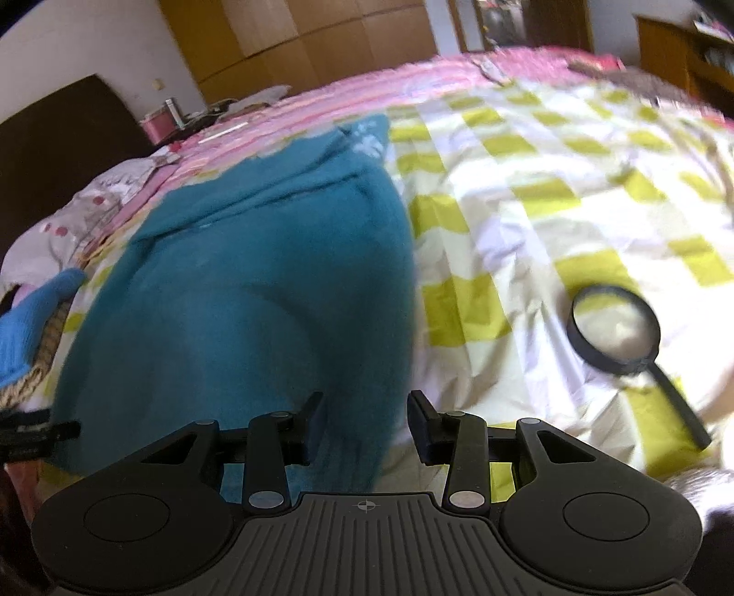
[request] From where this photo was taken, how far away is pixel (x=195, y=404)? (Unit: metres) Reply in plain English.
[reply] From where the picture was taken, pixel (x=195, y=404) is about 0.215 m away.
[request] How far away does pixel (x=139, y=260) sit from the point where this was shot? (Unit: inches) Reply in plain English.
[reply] Pixel (x=139, y=260) appears at a camera distance of 15.9 in.
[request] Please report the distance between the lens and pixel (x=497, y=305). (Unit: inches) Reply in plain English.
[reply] Pixel (x=497, y=305) has a depth from the camera of 8.3 in.
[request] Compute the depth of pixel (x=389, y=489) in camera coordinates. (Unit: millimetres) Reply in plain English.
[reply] From the lens, pixel (x=389, y=489) is about 155 mm away.
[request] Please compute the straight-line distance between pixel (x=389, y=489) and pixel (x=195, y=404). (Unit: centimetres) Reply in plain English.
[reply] Pixel (x=389, y=489) and pixel (x=195, y=404) are 14.7 cm apart.
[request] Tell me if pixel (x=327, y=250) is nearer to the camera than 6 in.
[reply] no
